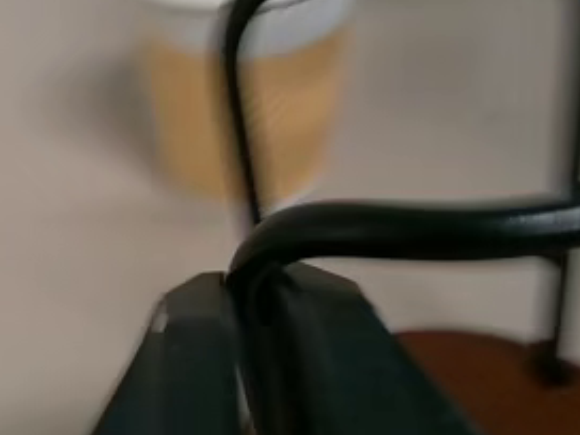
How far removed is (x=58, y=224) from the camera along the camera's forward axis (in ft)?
0.88

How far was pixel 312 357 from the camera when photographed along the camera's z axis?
75 millimetres

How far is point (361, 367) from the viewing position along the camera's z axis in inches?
2.89

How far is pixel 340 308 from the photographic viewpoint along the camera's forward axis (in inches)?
3.21

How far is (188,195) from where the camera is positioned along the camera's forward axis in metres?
0.28

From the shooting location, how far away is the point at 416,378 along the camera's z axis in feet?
0.24

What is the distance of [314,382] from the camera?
0.236ft

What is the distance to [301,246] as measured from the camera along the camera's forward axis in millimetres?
85
